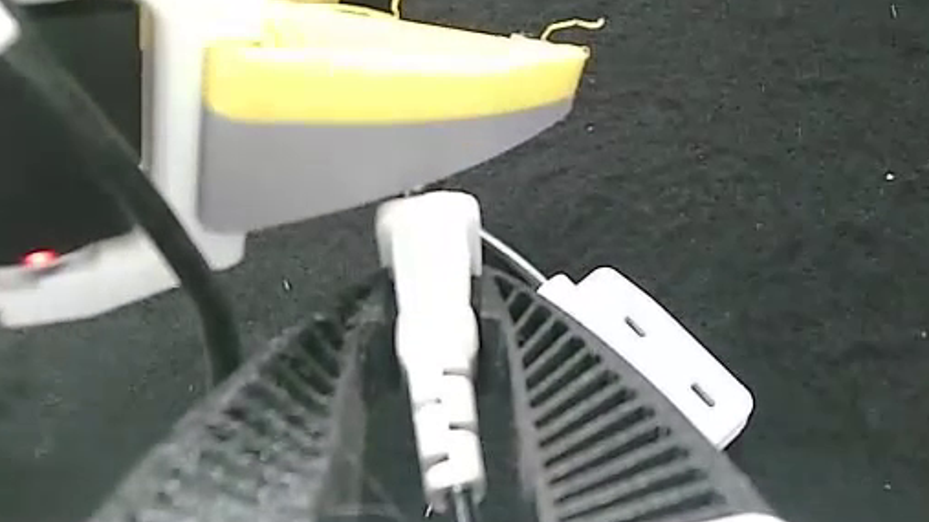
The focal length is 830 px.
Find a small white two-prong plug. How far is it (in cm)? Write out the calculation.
Position in the image: (433, 348)
Edge pixels: (423, 195), (473, 495)
Apparent size = sqrt((473 - 423)**2 + (495 - 195)**2) = 304 px
Real size ~ 4.3 cm
Distance from the camera = focal length * real size / apparent size = 830 * 4.3 / 304 = 11.7 cm
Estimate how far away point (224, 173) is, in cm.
10.8
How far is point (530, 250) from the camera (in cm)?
22.4
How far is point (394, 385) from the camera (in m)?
0.11
